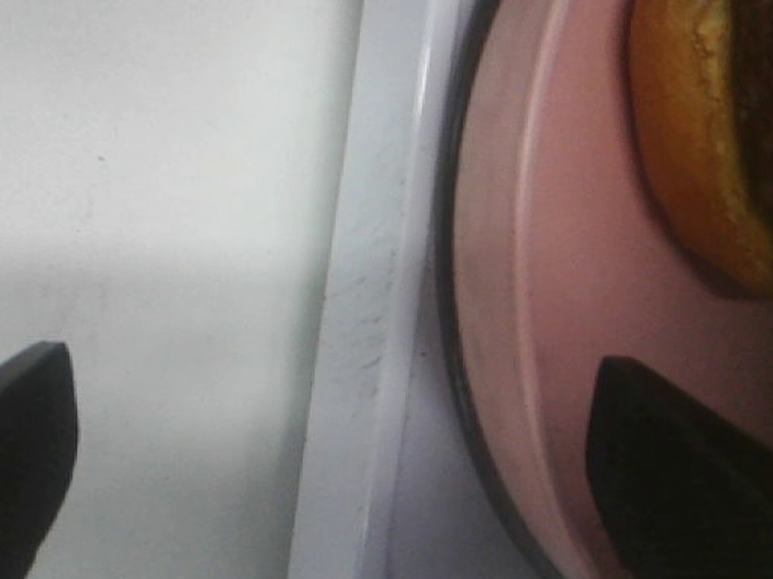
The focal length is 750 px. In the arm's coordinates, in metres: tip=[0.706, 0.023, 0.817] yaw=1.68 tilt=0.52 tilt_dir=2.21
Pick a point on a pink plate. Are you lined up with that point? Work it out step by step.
Pink plate: at (554, 251)
Where the gripper would land: (205, 309)
Offset right in the picture ≈ 0.064 m
Offset up in the picture ≈ 0.017 m
Picture right, in the arm's axes = (cos(yaw), sin(yaw)) = (cos(1.68), sin(1.68)) = (-0.109, 0.994)
Picture up, in the arm's axes = (-sin(yaw), cos(yaw)) = (-0.994, -0.109)
Move = offset right * picture right + offset up * picture up = 0.064 * (-0.109, 0.994) + 0.017 * (-0.994, -0.109) = (-0.024, 0.062) m
New position = tip + move = (0.706, 0.023) + (-0.024, 0.062) = (0.682, 0.085) m
Length of the move = sqrt((-0.024)^2 + 0.062^2) = 0.066 m
Lined up (within 0.02 m)? 0.066 >= 0.02, so no
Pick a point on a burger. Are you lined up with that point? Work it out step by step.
Burger: at (726, 100)
Where the gripper would land: (205, 309)
Offset right in the picture ≈ 0.083 m
Offset up in the picture ≈ 0.049 m
Picture right, in the arm's axes = (cos(yaw), sin(yaw)) = (cos(1.68), sin(1.68)) = (-0.109, 0.994)
Picture up, in the arm's axes = (-sin(yaw), cos(yaw)) = (-0.994, -0.109)
Move = offset right * picture right + offset up * picture up = 0.083 * (-0.109, 0.994) + 0.049 * (-0.994, -0.109) = (-0.058, 0.077) m
New position = tip + move = (0.706, 0.023) + (-0.058, 0.077) = (0.648, 0.100) m
Length of the move = sqrt((-0.058)^2 + 0.077^2) = 0.096 m
Lined up (within 0.02 m)? 0.096 >= 0.02, so no
